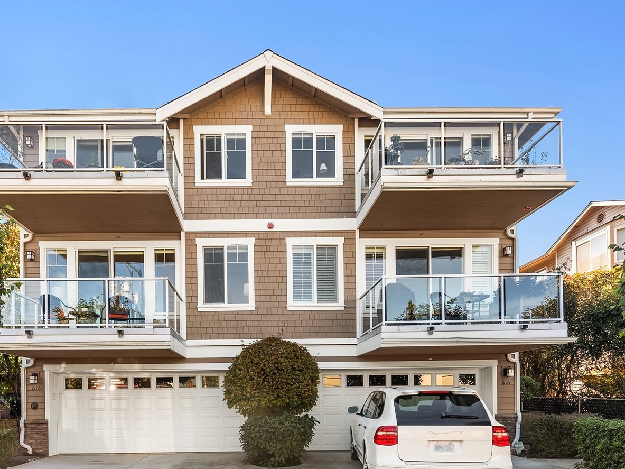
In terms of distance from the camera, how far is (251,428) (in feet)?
34.4

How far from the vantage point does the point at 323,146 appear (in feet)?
44.1

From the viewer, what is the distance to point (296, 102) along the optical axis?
44.3 feet

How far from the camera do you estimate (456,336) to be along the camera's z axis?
10478 mm

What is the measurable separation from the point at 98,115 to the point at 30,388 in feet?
21.0

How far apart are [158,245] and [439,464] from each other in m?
8.01

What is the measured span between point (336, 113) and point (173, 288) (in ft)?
19.1

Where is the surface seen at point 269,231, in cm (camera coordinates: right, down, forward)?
(-104, -7, 1290)

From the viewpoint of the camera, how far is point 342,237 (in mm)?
13074

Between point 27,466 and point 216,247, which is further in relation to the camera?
point 216,247

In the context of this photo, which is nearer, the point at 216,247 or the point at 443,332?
the point at 443,332

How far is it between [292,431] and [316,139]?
684cm

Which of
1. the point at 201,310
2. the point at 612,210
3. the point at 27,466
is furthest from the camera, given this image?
the point at 612,210

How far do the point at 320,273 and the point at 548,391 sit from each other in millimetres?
9486

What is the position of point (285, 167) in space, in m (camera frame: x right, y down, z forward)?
(-0.66, -1.60, 13.18)

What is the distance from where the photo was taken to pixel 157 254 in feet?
41.6

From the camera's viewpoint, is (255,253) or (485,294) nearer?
(485,294)

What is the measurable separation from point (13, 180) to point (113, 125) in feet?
7.24

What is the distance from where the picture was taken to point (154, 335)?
33.6 feet

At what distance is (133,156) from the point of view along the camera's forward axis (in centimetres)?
1112

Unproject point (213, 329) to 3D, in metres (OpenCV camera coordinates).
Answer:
(-2.30, 2.21, 12.48)

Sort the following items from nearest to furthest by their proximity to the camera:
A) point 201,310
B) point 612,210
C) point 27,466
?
1. point 27,466
2. point 201,310
3. point 612,210

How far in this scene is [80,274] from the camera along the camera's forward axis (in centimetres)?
1233
